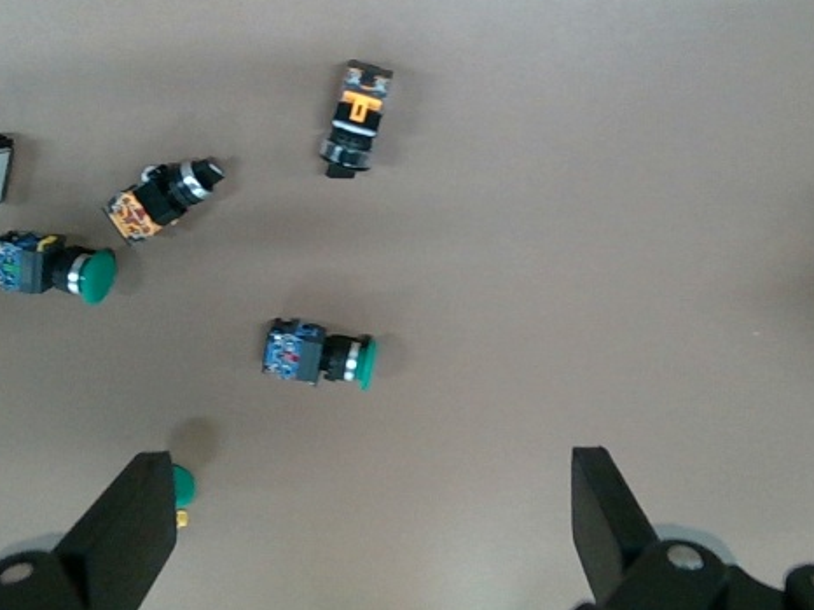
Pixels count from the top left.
Prompt: Teleop check — nudging the hand 62 centimetres forward, would it still be short of the green-capped push-buttons at (318, 353)? Return a boolean.
Response: false

Prompt: what's the side-to-side gap from the fingers to the green-capped push-buttons at (318, 353)
Round it. Spell it out.
Response: six centimetres to the left

